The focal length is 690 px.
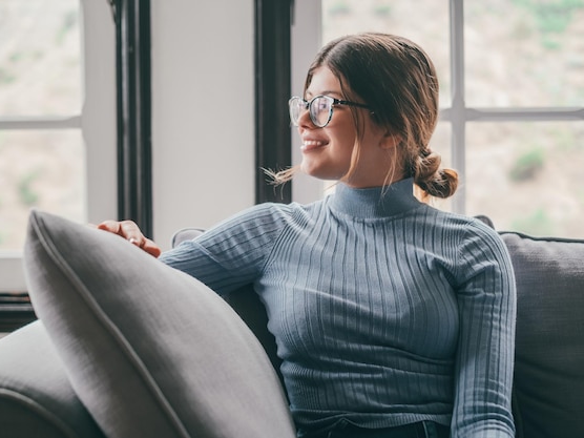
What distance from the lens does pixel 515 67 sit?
2.12 meters

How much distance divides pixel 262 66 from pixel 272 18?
0.46ft

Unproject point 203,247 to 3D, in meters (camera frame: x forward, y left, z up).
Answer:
(1.32, 0.17, -0.05)

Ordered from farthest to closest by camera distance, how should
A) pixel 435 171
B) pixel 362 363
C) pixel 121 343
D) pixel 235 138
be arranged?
pixel 235 138
pixel 435 171
pixel 362 363
pixel 121 343

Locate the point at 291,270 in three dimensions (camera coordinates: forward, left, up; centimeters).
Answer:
(129, 0, -10)

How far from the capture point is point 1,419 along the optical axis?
0.74 m

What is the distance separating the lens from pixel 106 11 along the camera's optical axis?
6.36ft

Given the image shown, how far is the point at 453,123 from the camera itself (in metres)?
2.04

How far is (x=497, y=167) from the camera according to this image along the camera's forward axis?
2128mm

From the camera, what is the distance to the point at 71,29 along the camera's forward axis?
2.03m

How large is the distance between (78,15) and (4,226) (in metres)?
0.68

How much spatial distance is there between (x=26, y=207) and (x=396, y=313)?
1.37m

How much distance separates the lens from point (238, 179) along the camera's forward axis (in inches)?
76.2

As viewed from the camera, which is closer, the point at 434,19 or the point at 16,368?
the point at 16,368

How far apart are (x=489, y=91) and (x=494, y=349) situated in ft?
3.68

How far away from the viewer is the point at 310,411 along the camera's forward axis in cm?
118

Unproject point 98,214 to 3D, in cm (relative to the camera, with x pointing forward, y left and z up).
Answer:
(195, 55, 1)

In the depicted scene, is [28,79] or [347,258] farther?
[28,79]

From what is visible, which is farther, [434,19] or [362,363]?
[434,19]

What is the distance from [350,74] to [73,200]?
43.8 inches

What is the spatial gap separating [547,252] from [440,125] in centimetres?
76

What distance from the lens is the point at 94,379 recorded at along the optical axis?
757 mm

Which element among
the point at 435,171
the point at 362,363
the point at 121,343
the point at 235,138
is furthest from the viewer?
the point at 235,138
